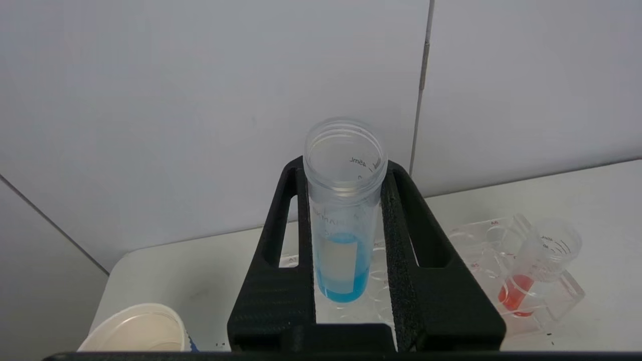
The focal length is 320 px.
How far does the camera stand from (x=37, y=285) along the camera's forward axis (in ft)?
1.429

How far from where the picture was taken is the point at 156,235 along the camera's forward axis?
39.5 centimetres

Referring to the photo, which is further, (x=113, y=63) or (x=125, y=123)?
(x=125, y=123)

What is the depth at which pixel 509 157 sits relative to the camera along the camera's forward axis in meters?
0.401

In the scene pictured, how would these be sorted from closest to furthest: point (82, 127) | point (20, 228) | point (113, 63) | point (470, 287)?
point (470, 287)
point (113, 63)
point (82, 127)
point (20, 228)

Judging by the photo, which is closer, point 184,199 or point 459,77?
point 459,77

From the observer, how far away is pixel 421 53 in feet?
0.948

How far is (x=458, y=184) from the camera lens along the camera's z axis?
0.416 meters

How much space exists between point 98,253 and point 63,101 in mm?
222

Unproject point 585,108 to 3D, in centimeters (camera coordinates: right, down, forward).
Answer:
(30.6, -8.0, 36.7)

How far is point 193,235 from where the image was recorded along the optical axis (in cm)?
40.8

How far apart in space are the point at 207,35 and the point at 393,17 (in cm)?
14.9

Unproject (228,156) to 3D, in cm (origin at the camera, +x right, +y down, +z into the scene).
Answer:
(-9.2, -2.3, 33.2)

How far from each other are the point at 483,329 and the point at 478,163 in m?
0.376

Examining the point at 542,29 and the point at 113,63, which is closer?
the point at 113,63

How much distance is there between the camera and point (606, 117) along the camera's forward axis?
0.383 meters

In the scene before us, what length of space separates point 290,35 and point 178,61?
9.2 centimetres

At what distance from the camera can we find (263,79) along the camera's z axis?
28.2cm

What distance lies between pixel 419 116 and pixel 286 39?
15.8cm

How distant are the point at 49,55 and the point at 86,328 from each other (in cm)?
48.0

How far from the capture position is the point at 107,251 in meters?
0.405

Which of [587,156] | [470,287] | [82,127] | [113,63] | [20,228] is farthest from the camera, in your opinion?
[587,156]

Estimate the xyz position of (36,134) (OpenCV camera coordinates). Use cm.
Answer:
(-24.9, -3.9, 28.4)
